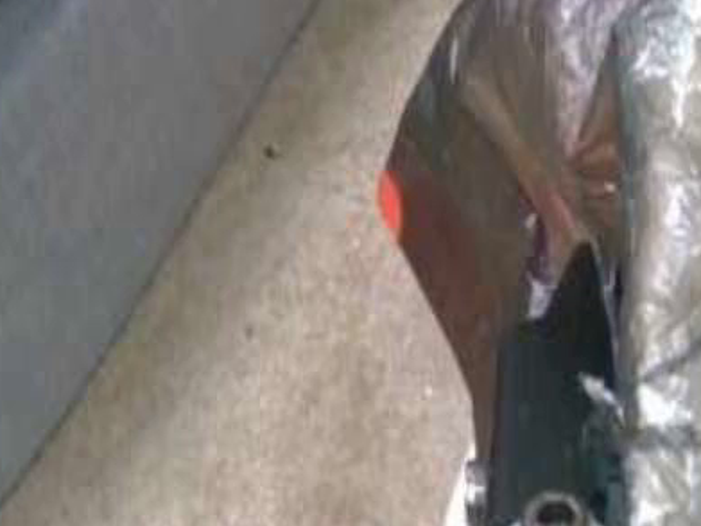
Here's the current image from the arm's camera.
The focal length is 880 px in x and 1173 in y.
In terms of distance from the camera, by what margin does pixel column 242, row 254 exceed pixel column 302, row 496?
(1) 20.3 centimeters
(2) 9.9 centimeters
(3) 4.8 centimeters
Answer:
2
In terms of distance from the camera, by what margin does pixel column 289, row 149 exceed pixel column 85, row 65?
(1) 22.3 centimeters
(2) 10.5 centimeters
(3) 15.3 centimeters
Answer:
3
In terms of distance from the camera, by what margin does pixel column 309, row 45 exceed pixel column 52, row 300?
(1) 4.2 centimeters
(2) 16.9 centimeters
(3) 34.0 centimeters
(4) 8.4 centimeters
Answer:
2
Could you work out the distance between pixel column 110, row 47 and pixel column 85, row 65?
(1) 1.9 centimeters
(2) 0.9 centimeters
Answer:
1
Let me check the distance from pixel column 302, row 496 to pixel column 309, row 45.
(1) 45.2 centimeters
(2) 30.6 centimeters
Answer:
2
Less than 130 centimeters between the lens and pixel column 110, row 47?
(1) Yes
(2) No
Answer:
1
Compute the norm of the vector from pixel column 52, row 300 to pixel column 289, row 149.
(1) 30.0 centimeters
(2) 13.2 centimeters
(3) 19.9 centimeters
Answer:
3
